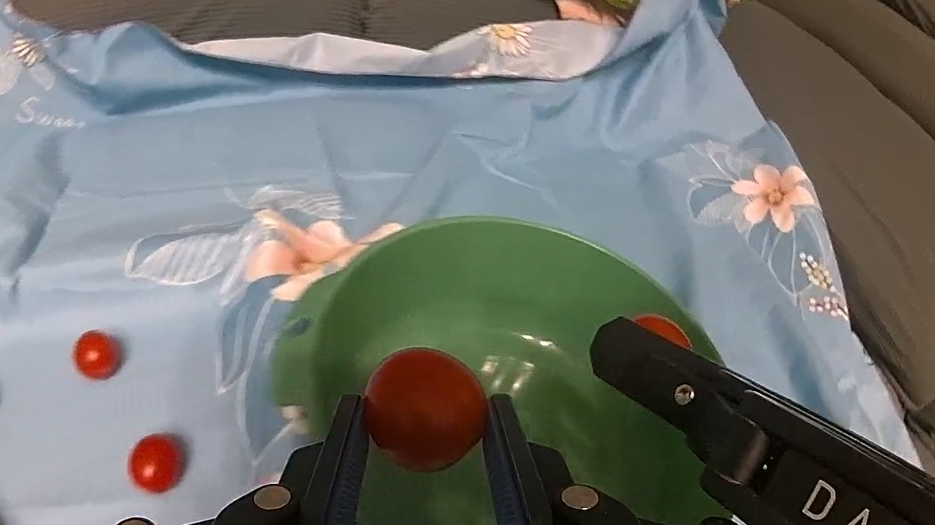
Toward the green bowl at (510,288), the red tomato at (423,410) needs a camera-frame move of 5.0 cm to the right, 2.7 cm up and 17.1 cm forward.
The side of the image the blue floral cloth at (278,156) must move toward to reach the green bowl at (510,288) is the right.
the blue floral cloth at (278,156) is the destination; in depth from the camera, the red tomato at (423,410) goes farther
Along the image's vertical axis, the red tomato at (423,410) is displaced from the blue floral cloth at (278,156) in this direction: down.
